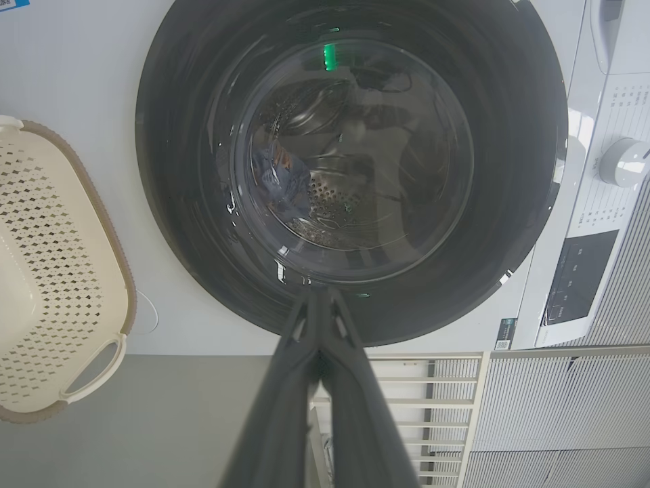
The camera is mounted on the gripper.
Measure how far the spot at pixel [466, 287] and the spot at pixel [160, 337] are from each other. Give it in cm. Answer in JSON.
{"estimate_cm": 49.9}
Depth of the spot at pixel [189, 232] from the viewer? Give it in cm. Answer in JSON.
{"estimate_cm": 42.0}
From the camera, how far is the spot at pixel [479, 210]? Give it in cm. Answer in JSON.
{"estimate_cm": 39.3}
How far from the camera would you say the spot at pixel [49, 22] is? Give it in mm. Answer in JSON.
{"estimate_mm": 355}
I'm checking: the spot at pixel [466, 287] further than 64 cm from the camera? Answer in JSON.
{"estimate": false}
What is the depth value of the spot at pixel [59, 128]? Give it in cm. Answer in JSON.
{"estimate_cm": 40.7}
